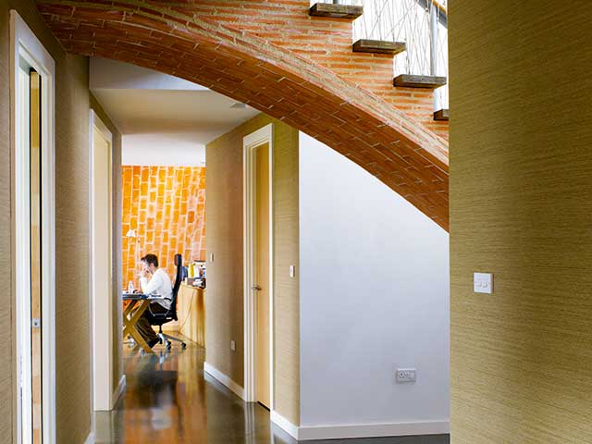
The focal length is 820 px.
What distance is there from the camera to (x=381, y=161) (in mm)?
5152

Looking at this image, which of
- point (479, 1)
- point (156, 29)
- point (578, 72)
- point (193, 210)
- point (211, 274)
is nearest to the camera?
point (578, 72)

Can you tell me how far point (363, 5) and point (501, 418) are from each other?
277 centimetres

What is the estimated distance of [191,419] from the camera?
6.67 m

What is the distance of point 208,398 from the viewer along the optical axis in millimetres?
7617

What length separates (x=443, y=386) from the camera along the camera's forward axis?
20.3ft

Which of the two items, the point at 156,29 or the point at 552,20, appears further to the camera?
the point at 156,29

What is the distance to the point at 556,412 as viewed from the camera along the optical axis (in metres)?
2.68

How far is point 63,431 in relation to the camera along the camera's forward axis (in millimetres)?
4703

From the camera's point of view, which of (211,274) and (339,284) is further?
(211,274)

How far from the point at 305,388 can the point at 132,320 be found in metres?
5.54

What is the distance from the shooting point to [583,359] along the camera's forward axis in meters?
2.55

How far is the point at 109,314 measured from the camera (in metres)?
7.30

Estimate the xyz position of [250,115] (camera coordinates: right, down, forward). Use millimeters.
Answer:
(-402, -937, 7191)

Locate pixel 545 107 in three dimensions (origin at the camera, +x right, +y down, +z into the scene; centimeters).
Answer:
(85, -39, 278)

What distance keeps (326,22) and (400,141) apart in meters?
0.78

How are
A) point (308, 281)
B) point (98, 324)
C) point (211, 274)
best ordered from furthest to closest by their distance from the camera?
point (211, 274)
point (98, 324)
point (308, 281)

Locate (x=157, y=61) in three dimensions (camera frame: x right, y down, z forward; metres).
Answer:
(-0.78, -0.90, 4.61)

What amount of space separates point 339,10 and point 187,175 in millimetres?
9510

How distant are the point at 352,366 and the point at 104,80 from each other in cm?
278

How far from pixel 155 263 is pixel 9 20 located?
879 centimetres

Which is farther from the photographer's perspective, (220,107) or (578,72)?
(220,107)

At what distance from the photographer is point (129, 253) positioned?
44.5 feet
